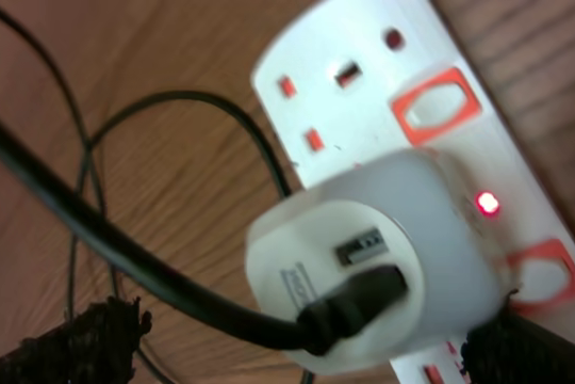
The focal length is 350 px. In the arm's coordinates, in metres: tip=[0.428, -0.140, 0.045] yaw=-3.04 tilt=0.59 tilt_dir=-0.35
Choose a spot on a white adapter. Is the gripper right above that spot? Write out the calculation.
White adapter: pixel (387, 214)
Where the gripper would land: (308, 317)
Gap right in the picture ≈ 0.021 m
Gap up in the picture ≈ 0.033 m
Picture right, in the arm's axes = (cos(yaw), sin(yaw)) = (cos(-3.04), sin(-3.04)) = (-0.995, -0.101)
Picture up, in the arm's axes = (-sin(yaw), cos(yaw)) = (0.101, -0.995)
Move = gap right × picture right + gap up × picture up = 0.021 × (-0.995, -0.101) + 0.033 × (0.101, -0.995) = (-0.018, -0.035) m
Goal = tip + move = (0.428, -0.140) + (-0.018, -0.035) = (0.410, -0.175) m
Length of the move = √((-0.018)² + (-0.035)²) = 0.039 m
Lined up (within 0.02 m)? 0.039 ≥ 0.02, so no
